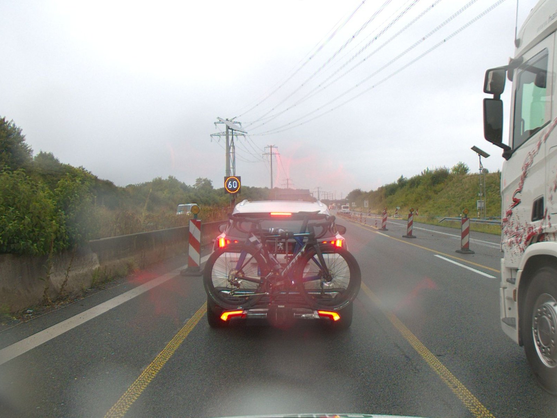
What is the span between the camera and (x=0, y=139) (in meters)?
66.5

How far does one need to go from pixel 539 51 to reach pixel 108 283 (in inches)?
341

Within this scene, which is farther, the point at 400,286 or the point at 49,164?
the point at 49,164

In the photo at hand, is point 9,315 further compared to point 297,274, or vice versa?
point 9,315

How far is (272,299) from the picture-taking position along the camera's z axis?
582cm

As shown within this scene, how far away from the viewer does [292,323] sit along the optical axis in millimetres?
5714

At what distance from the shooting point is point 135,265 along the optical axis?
12699mm

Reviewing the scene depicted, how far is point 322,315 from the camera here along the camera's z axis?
226 inches

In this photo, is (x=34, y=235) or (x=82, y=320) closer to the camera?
(x=82, y=320)

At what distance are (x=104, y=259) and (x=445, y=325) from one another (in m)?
6.69

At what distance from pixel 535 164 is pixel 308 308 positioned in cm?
255

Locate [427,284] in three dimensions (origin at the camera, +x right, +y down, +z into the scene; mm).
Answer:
(2962, 1421, 11104)

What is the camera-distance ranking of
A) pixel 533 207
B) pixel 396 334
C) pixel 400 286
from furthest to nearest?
pixel 400 286
pixel 396 334
pixel 533 207

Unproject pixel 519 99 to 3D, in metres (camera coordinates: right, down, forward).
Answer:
(2.19, -0.95, 5.02)

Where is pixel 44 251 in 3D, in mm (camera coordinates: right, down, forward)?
(-3461, 595, 8448)

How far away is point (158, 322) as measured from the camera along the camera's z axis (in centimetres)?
739

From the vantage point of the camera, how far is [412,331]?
6.87 m

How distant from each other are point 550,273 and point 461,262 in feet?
36.5

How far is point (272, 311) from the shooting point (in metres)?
5.71

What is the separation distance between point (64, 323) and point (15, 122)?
70.6 metres

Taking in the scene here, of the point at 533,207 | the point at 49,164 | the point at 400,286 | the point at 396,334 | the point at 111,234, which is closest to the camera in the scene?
the point at 533,207

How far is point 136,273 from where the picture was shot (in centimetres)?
1257

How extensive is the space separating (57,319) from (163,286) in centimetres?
317
